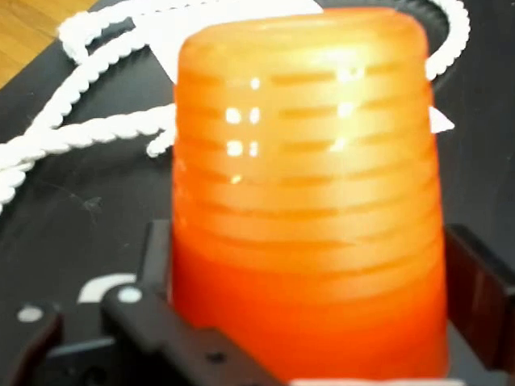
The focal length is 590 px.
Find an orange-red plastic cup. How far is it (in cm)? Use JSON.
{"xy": [307, 237], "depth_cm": 12.7}
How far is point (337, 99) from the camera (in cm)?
12.2
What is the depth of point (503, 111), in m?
0.338
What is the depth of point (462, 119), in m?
0.333
